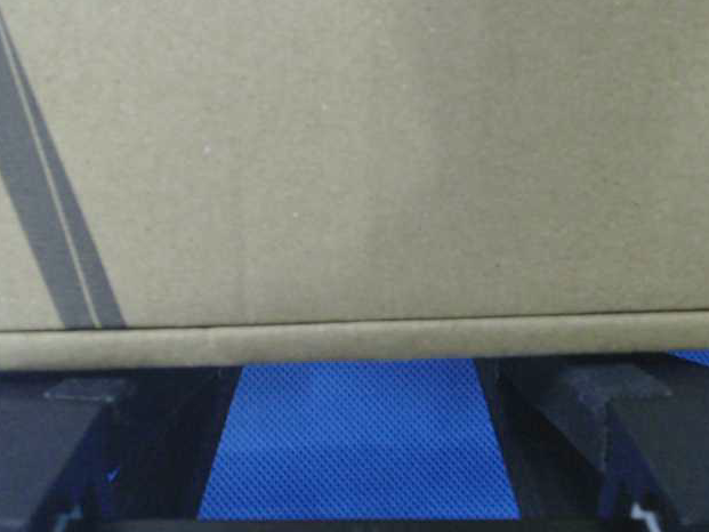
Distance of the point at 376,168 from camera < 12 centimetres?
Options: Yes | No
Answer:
Yes
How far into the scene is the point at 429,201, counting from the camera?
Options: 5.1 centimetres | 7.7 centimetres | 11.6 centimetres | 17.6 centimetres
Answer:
7.7 centimetres
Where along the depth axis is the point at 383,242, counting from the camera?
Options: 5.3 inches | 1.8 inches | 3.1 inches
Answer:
3.1 inches
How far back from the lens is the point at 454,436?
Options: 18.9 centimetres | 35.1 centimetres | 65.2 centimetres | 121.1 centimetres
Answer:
18.9 centimetres
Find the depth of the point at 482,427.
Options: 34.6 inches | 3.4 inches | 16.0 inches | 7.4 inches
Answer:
7.4 inches
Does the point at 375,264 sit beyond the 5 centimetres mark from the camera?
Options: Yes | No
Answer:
Yes
